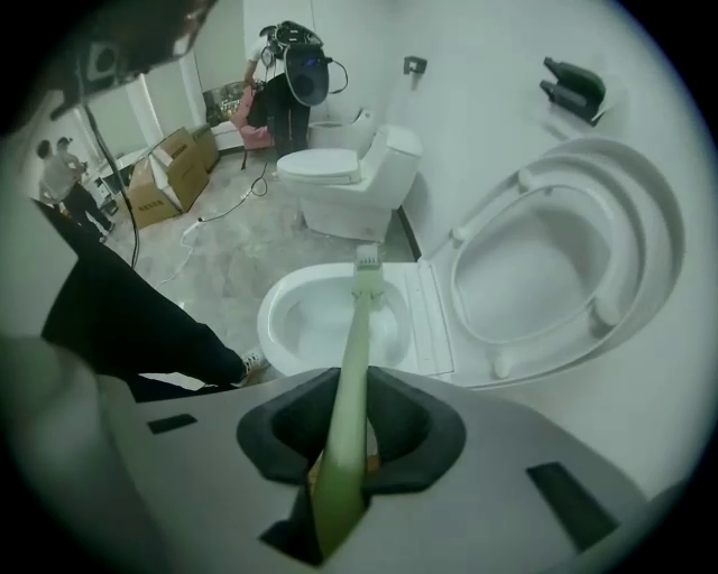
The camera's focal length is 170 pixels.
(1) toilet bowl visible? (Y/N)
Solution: Y
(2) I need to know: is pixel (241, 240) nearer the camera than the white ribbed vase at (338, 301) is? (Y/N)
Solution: no white ribbed vase visible
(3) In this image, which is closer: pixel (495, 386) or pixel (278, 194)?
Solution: pixel (495, 386)
